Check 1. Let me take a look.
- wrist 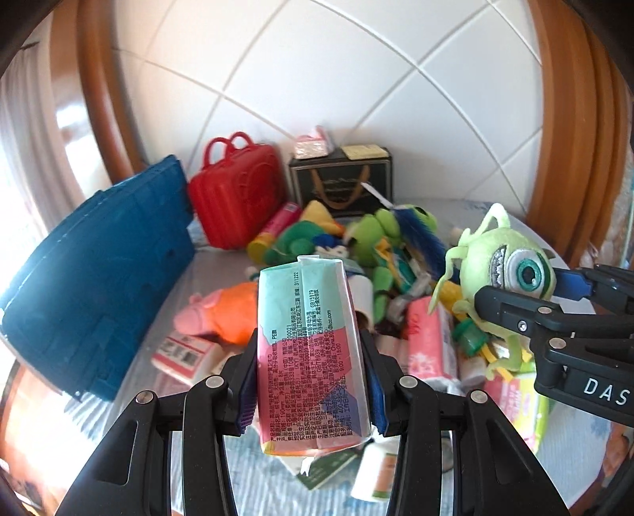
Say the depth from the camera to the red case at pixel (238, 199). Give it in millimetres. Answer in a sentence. The depth is 528 mm.
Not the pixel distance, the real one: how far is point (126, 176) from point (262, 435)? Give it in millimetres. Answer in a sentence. That's roughly 1062 mm.
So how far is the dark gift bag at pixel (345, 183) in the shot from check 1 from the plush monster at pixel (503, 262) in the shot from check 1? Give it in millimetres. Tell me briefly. Approximately 559 mm.
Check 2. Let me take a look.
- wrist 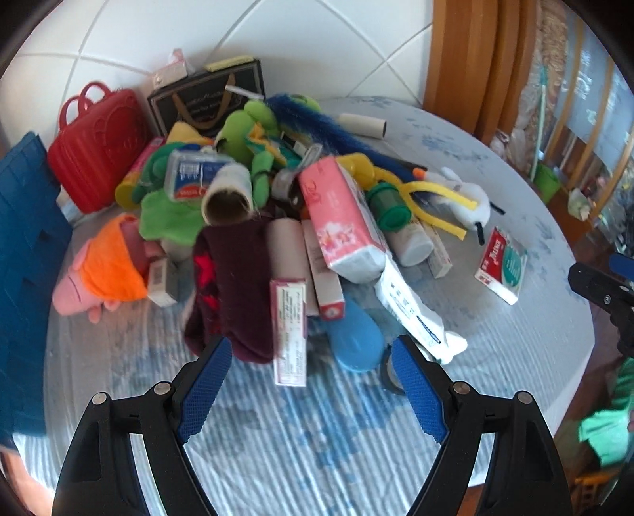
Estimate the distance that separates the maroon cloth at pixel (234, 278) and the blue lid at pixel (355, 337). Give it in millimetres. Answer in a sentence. My estimate is 131 mm.
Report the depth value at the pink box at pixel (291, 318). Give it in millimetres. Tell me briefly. 194 mm from the camera.
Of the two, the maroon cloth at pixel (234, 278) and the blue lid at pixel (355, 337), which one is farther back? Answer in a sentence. The blue lid sits farther back.
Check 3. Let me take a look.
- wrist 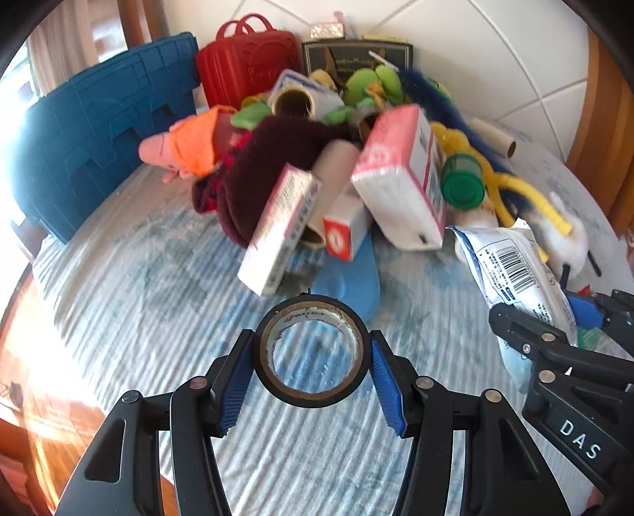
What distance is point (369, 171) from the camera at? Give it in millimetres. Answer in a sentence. That's 153 mm.
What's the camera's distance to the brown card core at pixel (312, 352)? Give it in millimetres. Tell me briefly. Maybe 167 mm.
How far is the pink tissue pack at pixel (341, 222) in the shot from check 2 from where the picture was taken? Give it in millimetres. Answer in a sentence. I'd estimate 205 mm.
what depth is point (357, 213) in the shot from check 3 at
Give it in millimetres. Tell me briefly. Maybe 175 mm.
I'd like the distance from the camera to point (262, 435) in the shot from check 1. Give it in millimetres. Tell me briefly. Depth: 75 mm.
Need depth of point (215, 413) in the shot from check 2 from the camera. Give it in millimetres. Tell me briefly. Roughly 201 mm from the viewpoint.
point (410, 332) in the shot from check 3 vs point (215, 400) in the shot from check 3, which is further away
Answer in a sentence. Point (410, 332) in the shot from check 3 is further away.
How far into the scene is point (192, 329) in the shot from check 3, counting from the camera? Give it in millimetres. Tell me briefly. Estimated at 186 mm.
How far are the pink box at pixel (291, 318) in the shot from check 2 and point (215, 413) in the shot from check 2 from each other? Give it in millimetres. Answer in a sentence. It's about 134 mm.
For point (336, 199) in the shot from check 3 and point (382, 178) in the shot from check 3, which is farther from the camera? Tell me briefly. Point (336, 199) in the shot from check 3.
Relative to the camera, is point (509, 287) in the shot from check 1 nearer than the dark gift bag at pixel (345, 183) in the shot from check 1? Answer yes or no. yes
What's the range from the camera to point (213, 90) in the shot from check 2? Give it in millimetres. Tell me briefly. Around 408 mm.
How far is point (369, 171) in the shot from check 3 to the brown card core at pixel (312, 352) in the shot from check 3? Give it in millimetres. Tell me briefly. Close to 132 mm.
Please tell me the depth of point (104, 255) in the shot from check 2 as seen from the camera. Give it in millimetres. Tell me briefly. Depth: 210 mm.
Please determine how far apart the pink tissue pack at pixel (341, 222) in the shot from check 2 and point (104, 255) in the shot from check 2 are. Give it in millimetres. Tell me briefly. Estimated: 274 mm.
